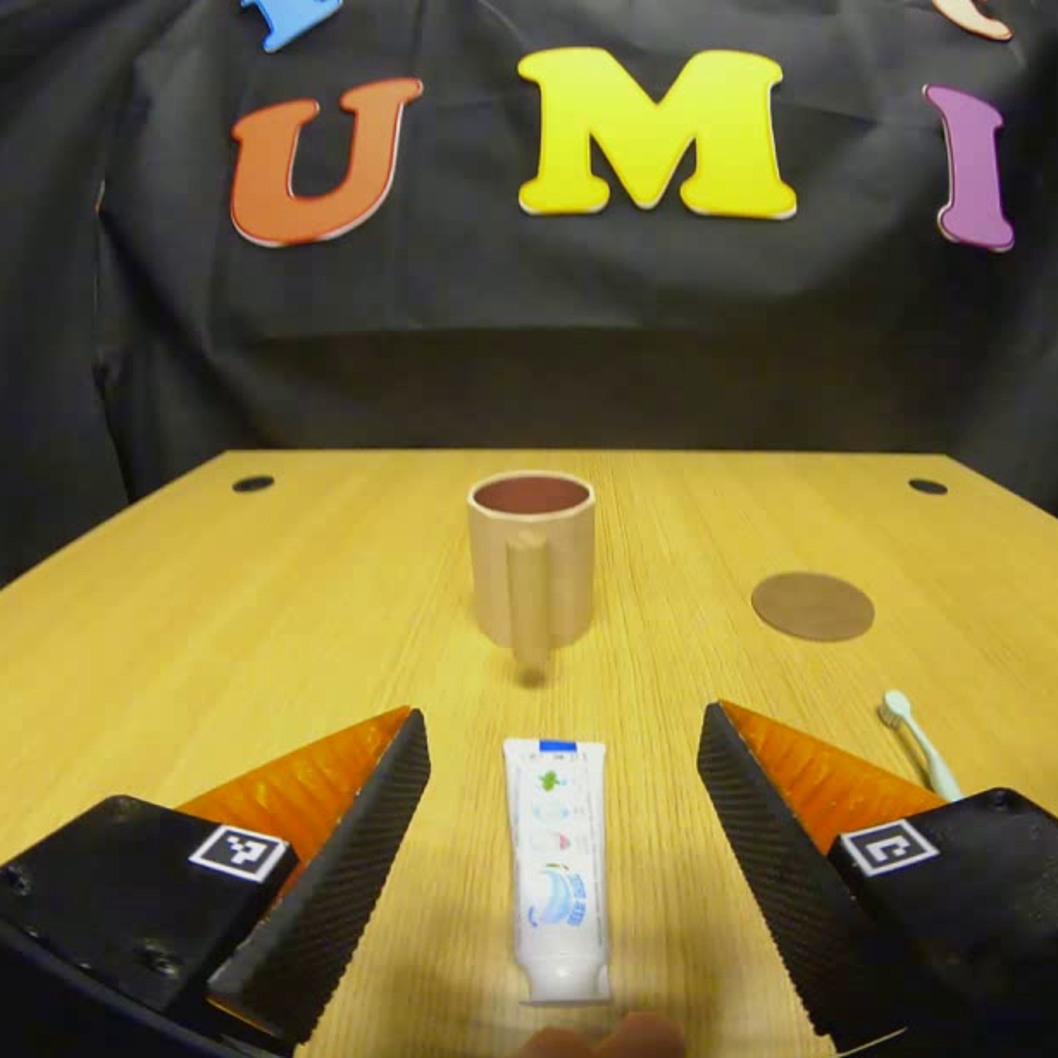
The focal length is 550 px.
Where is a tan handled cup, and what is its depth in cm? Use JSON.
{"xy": [547, 540], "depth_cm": 27.8}
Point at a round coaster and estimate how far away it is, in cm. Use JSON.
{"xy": [807, 605], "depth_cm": 32.7}
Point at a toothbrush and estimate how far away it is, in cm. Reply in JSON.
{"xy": [891, 703], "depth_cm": 22.1}
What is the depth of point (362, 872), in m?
0.08
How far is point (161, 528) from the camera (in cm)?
43.2
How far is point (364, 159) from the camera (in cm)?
53.2
